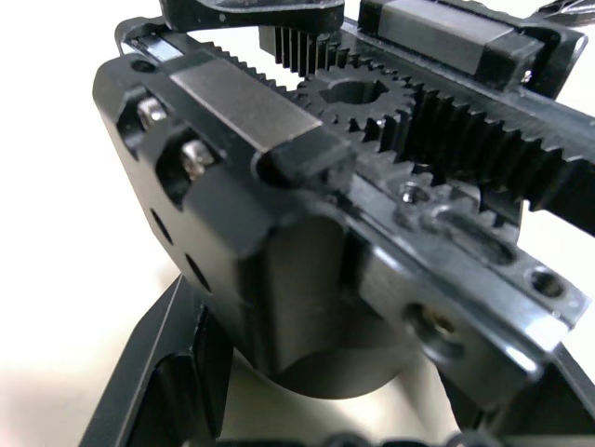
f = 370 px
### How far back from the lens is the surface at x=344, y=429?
0.080 meters

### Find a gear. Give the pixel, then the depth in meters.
x=354, y=93, 0.065 meters

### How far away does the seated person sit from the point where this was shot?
I can't find the seated person in this picture.

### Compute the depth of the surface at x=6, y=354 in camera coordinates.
0.083 meters

